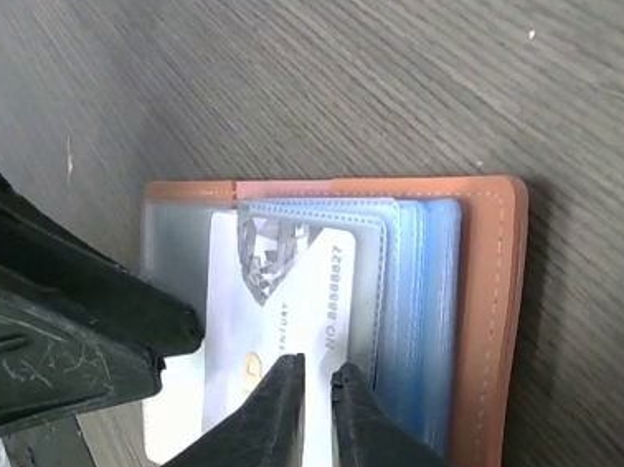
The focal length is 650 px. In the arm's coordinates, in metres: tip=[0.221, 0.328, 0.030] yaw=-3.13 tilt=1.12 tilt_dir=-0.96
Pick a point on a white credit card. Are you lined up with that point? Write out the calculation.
White credit card: pixel (279, 274)
Going straight down, the gripper lands at: (366, 371)
Gap right in the picture ≈ -0.023 m
Gap up in the picture ≈ 0.023 m
Picture right, in the arm's axes = (cos(yaw), sin(yaw)) = (cos(-3.13), sin(-3.13)) = (-1.000, -0.012)
Picture up, in the arm's axes = (-sin(yaw), cos(yaw)) = (0.012, -1.000)
Move = gap right × picture right + gap up × picture up = -0.023 × (-1.000, -0.012) + 0.023 × (0.012, -1.000) = (0.023, -0.023) m
Target = tip + move = (0.221, 0.328) + (0.023, -0.023) = (0.244, 0.305) m
Distance to move = √(0.023² + (-0.023)²) = 0.033 m
Lined up (within 0.02 m)? 0.033 ≥ 0.02, so no
